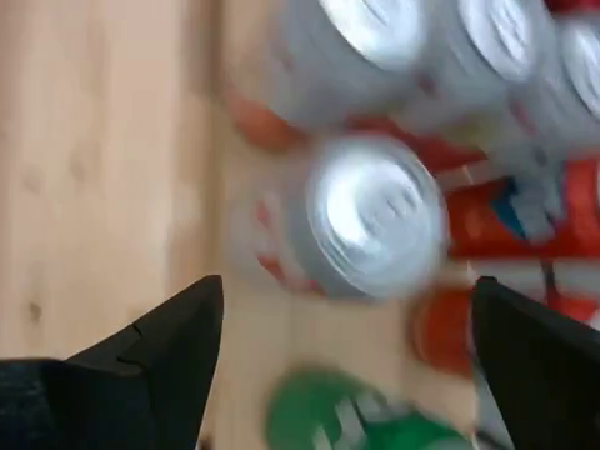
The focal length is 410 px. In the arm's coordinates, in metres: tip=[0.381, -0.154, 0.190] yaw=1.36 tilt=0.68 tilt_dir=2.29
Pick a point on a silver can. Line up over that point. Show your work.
Silver can: pixel (339, 229)
Where the gripper would land: (203, 296)
Error right in the picture ≈ 0.010 m
Error up in the picture ≈ 0.022 m
Picture right, in the arm's axes = (cos(yaw), sin(yaw)) = (cos(1.36), sin(1.36)) = (0.209, 0.978)
Picture up, in the arm's axes = (-sin(yaw), cos(yaw)) = (-0.978, 0.209)
Move = error right × picture right + error up × picture up = 0.010 × (0.209, 0.978) + 0.022 × (-0.978, 0.209) = (-0.019, 0.014) m
Target = tip + move = (0.381, -0.154) + (-0.019, 0.014) = (0.362, -0.140) m
Length of the move = √((-0.019)² + 0.014²) = 0.024 m
Lined up before moving (within 0.02 m)? 0.024 ≥ 0.02, so no
